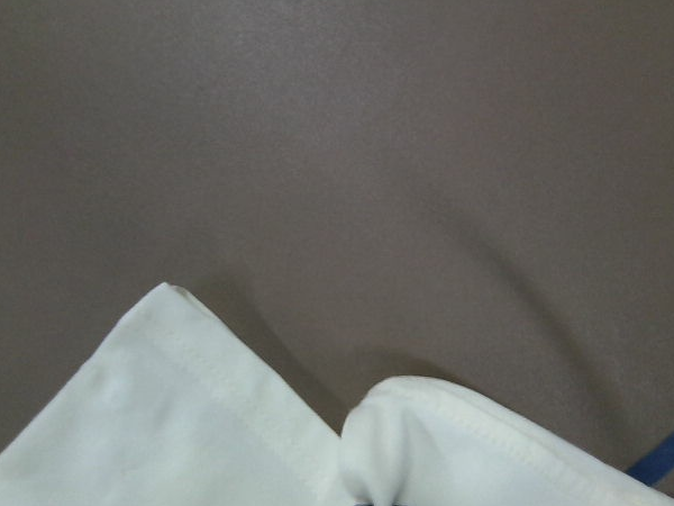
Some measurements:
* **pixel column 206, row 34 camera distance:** 187 mm
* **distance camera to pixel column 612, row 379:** 179 mm
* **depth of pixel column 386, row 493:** 162 mm
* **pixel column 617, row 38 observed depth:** 182 mm
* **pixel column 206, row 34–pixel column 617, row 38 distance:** 145 mm
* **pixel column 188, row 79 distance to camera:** 187 mm
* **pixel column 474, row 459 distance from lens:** 171 mm
